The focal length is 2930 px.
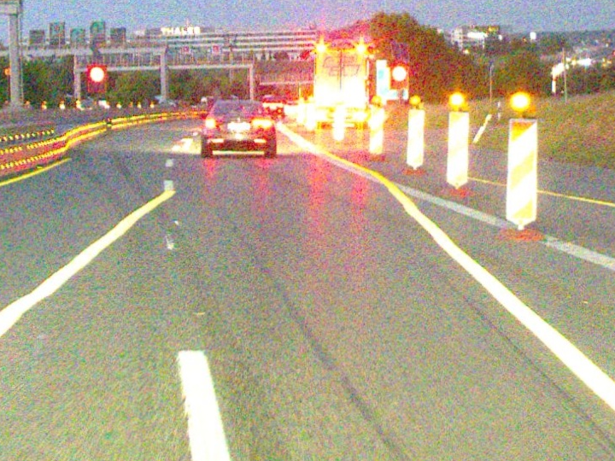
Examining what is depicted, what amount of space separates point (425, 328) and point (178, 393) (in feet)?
14.1

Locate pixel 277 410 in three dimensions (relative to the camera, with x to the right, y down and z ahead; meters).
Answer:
(-0.14, 0.84, 13.88)

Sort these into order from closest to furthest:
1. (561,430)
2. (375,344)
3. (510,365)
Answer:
(561,430) < (510,365) < (375,344)

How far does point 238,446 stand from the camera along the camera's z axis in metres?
12.5

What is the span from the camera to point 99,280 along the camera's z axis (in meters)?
23.2

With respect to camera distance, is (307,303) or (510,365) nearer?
(510,365)

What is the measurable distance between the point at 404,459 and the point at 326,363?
424 cm

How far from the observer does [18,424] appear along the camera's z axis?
13240 mm

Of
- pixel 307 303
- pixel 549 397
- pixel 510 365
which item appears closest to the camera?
pixel 549 397

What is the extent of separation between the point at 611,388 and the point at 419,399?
3.59 ft

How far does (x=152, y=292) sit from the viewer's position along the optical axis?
2187cm

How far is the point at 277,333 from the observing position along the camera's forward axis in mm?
18434

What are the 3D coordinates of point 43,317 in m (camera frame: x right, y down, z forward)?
(-1.72, 0.56, 19.09)

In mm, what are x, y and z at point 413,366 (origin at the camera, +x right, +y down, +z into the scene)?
(579, 739, 16006)

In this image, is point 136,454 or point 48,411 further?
point 48,411

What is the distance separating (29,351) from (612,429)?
4.80 metres

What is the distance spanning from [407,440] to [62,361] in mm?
3995

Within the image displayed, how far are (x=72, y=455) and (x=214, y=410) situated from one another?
183 centimetres

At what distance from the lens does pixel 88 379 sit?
600 inches

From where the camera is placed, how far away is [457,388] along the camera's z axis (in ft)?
49.1

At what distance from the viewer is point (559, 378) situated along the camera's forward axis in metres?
15.5

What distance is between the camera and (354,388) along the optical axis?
14918mm

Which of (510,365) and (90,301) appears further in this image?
(90,301)
